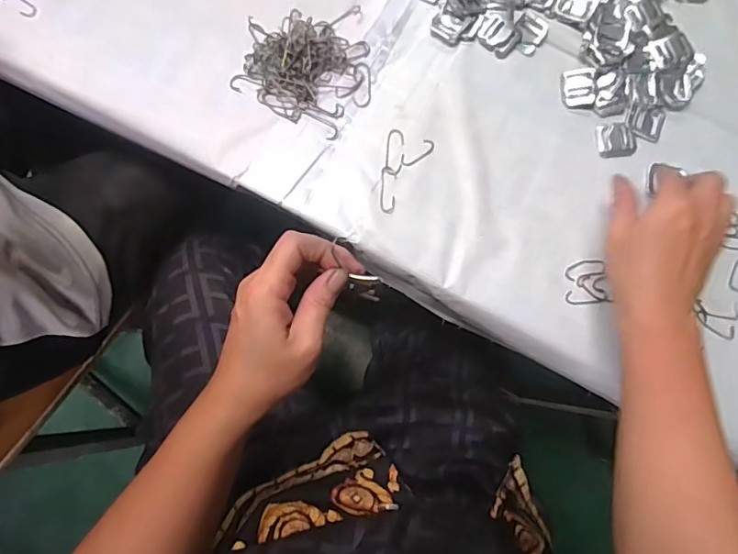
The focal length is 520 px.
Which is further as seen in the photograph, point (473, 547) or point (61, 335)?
point (61, 335)

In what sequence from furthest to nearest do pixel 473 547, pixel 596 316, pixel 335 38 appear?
pixel 335 38 → pixel 596 316 → pixel 473 547

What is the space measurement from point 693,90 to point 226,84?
43.2 cm

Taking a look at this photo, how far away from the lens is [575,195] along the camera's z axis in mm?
460

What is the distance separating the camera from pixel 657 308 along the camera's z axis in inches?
13.93

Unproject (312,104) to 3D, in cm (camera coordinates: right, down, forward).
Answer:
(-5.2, -15.8, 47.1)

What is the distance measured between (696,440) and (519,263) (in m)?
0.185

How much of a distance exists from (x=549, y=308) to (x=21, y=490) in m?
1.292

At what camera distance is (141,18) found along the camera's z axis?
48.6 cm

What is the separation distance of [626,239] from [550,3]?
26.3 cm

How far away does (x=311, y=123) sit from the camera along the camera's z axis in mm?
469

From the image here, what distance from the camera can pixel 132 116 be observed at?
1.535 ft

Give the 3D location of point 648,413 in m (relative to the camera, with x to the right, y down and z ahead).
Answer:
(0.188, 0.092, 0.346)

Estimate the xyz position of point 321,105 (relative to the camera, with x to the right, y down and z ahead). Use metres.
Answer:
(-0.043, -0.157, 0.471)

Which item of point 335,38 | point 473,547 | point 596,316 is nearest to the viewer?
point 473,547

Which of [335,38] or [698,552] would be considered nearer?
[698,552]

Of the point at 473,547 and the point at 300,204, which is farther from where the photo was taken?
the point at 300,204

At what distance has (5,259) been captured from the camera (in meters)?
0.459

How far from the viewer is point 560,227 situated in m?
0.456

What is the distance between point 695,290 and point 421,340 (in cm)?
32.2

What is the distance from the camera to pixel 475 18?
0.488 m

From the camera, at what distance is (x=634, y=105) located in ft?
1.550

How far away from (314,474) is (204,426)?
0.412ft
